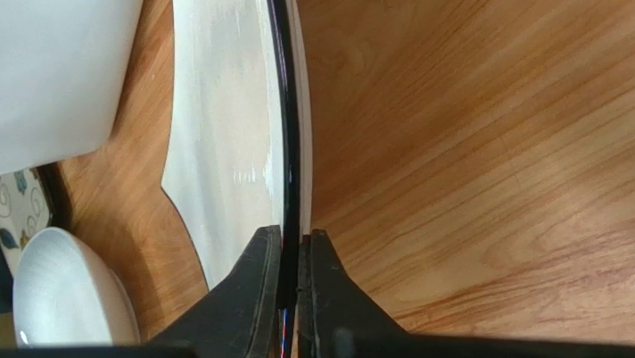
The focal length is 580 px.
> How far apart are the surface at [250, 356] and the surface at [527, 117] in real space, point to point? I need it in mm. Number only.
139
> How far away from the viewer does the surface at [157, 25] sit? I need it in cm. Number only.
33.9
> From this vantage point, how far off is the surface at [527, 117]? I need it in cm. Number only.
18.3
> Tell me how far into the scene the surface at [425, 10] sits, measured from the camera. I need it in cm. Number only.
20.3
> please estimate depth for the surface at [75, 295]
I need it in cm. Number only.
51.4
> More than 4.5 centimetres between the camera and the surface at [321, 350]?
yes
